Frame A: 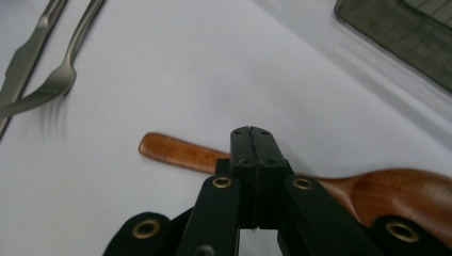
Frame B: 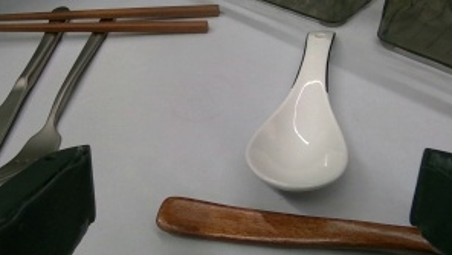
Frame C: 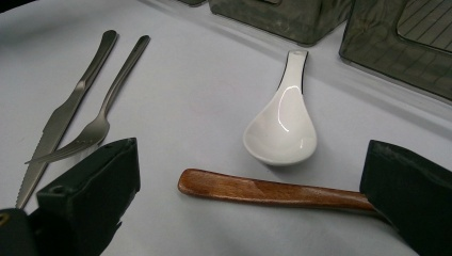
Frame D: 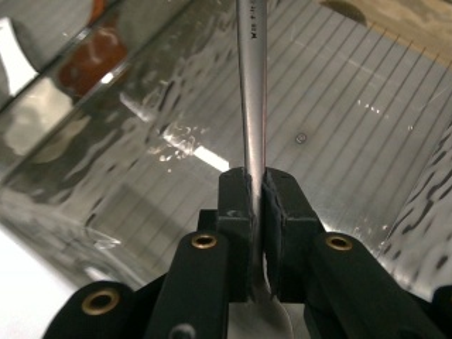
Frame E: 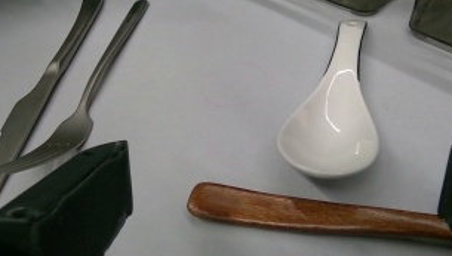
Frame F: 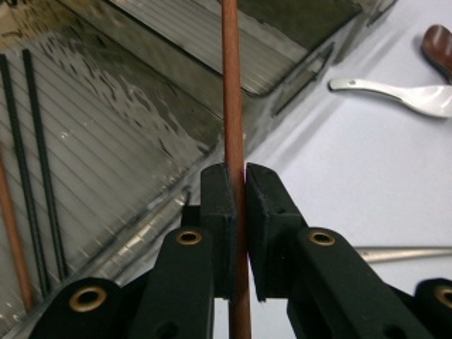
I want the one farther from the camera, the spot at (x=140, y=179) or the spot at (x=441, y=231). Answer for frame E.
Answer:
Between the spot at (x=140, y=179) and the spot at (x=441, y=231), the more distant from the lens is the spot at (x=140, y=179).
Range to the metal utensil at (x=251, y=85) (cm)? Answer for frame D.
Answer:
Measured from the camera, the metal utensil at (x=251, y=85) is 9.4 centimeters away.
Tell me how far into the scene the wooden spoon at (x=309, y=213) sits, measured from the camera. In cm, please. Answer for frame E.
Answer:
The z-distance from the camera to the wooden spoon at (x=309, y=213) is 12.6 centimeters.
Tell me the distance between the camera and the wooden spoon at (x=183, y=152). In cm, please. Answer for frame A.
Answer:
The camera is separated from the wooden spoon at (x=183, y=152) by 13.4 centimeters.
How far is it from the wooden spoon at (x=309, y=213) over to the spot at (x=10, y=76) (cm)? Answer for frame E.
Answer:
The distance separating the wooden spoon at (x=309, y=213) and the spot at (x=10, y=76) is roughly 23.5 centimeters.
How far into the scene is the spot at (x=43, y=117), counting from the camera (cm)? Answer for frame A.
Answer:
Looking through the camera, the spot at (x=43, y=117) is about 16.2 centimeters away.
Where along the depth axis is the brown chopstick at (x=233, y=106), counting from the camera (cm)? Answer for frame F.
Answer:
The distance from the camera to the brown chopstick at (x=233, y=106) is 10.9 centimeters.
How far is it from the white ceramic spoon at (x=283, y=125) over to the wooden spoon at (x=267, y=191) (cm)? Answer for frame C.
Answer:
The vector from the white ceramic spoon at (x=283, y=125) to the wooden spoon at (x=267, y=191) has a length of 4.4 centimeters.
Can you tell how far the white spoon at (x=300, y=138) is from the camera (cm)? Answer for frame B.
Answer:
Relative to the camera, the white spoon at (x=300, y=138) sits at a depth of 15.2 centimeters.
